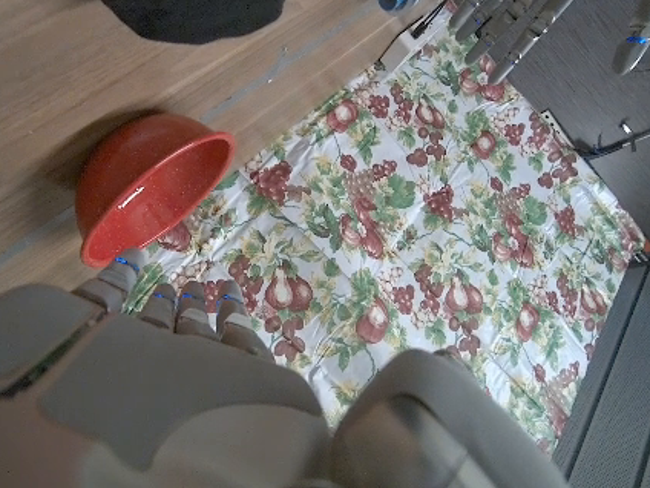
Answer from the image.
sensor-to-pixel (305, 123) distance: 74.4 cm
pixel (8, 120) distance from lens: 15.5 cm
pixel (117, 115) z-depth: 22.8 cm
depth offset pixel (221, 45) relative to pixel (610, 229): -82.4 cm
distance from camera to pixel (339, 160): 76.1 cm
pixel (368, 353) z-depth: 66.7 cm
